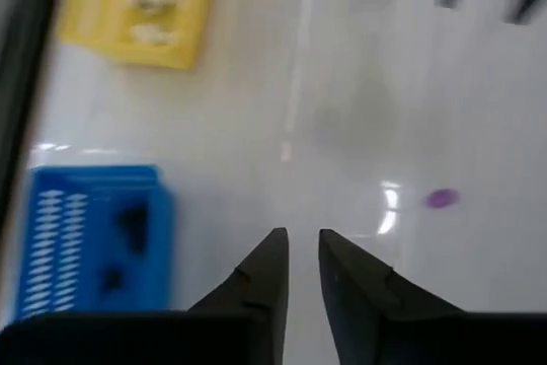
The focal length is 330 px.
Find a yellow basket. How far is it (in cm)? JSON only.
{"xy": [96, 20], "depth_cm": 31.0}
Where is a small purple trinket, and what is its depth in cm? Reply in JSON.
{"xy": [444, 197], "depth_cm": 27.1}
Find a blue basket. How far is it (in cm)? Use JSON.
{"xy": [99, 229], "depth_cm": 30.5}
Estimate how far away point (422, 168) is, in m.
0.277
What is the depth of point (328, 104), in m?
0.298
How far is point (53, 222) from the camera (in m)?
0.280
